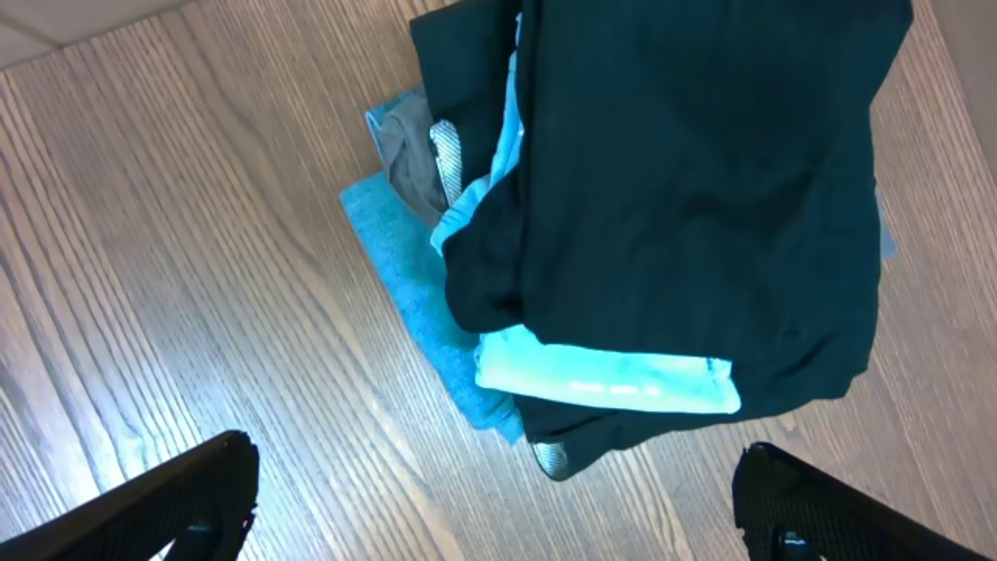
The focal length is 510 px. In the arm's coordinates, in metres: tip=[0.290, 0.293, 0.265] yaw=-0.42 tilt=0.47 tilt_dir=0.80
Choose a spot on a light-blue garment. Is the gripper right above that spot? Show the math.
Light-blue garment: pixel (563, 373)
Going straight down, the gripper lands at: (435, 327)
Gap right in the image ≈ 0.067 m
Gap up in the image ≈ -0.019 m
Image right, in the arm's axes = (cos(yaw), sin(yaw)) = (cos(-0.42), sin(-0.42)) = (0.913, -0.408)
Image up, in the arm's axes = (-sin(yaw), cos(yaw)) = (0.408, 0.913)
Move = gap right × image right + gap up × image up = 0.067 × (0.913, -0.408) + (-0.019) × (0.408, 0.913) = (0.053, -0.045) m
Goal = tip + move = (0.290, 0.293) + (0.053, -0.045) = (0.343, 0.248) m
Length of the move = √(0.053² + (-0.045)²) = 0.070 m
Lined up (within 0.02 m)? 0.070 ≥ 0.02, so no
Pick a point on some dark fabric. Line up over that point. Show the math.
Dark fabric: pixel (461, 33)
Going straight down, the gripper lands at: (435, 327)
Gap right in the image ≈ 0.010 m
Gap up in the image ≈ 0.168 m
Image right, in the arm's axes = (cos(yaw), sin(yaw)) = (cos(-0.42), sin(-0.42)) = (0.913, -0.408)
Image up, in the arm's axes = (-sin(yaw), cos(yaw)) = (0.408, 0.913)
Move = gap right × image right + gap up × image up = 0.010 × (0.913, -0.408) + 0.168 × (0.408, 0.913) = (0.078, 0.149) m
Goal = tip + move = (0.290, 0.293) + (0.078, 0.149) = (0.368, 0.442) m
Length of the move = √(0.078² + 0.149²) = 0.168 m
Already lined up (within 0.02 m)? 0.168 ≥ 0.02, so no
